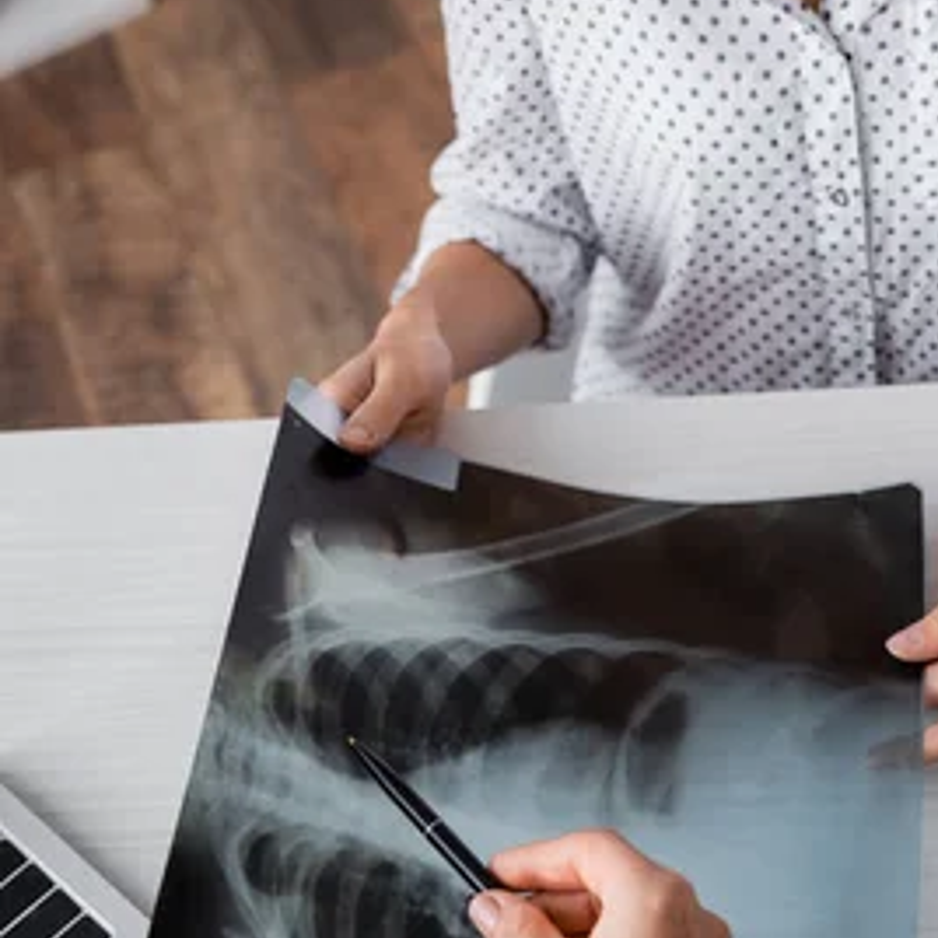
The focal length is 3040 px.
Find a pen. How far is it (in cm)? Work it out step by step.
Position in the image: (425, 820)
Endpoints: (348, 733), (495, 890)
Size in pixels = sqrt((495 - 348)^2 + (890 - 733)^2) = 215 px
Actual size ≈ 8.2 cm
Depth = focal length * actual size / size in pixels = 3040 * 8.2 / 215 = 115.9 cm
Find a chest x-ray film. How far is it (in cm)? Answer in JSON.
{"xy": [523, 750], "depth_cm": 119.3}
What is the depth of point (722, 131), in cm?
137.7
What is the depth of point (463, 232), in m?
1.435
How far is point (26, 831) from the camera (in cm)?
119.7
